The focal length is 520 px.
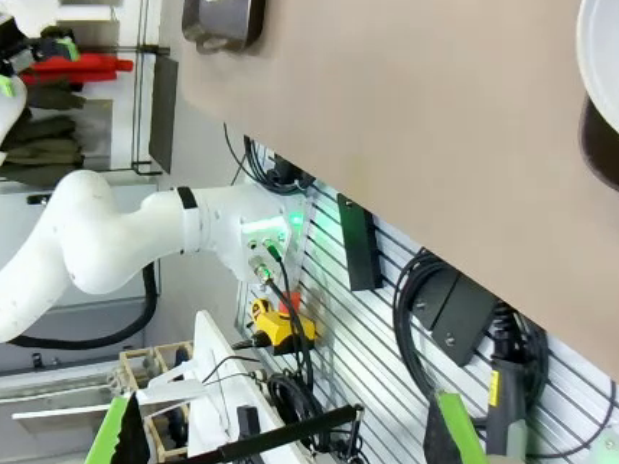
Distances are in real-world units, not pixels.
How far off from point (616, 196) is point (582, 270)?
0.182 ft

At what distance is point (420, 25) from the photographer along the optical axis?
1.384 ft

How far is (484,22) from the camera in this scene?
36.5cm

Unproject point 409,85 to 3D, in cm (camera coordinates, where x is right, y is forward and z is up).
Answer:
(8.8, 44.4, 12.9)

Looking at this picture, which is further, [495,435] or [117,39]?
[117,39]

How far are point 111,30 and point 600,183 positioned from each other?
4.384 m

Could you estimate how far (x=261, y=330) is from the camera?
89.5 cm

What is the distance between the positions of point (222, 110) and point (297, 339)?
1.311 ft

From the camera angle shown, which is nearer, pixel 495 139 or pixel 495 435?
pixel 495 139

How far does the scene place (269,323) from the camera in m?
0.885

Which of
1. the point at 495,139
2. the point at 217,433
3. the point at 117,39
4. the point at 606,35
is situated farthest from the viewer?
the point at 117,39

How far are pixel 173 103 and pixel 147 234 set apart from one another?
357.0 centimetres

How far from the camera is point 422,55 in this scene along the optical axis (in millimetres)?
426

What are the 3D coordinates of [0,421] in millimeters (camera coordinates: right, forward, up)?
(-2508, 3549, -1532)

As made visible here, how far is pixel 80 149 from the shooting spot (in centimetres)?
417.6

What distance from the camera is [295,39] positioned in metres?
0.598

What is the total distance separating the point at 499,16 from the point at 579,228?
165mm

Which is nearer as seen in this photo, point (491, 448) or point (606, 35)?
point (606, 35)

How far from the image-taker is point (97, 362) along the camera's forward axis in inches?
195.41

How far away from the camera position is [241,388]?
102.8 centimetres

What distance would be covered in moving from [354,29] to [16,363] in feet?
17.458

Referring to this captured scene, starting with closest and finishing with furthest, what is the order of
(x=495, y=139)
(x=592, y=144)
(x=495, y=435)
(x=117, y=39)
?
(x=592, y=144), (x=495, y=139), (x=495, y=435), (x=117, y=39)

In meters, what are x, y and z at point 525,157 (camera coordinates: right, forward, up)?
(0.154, 0.348, 0.054)
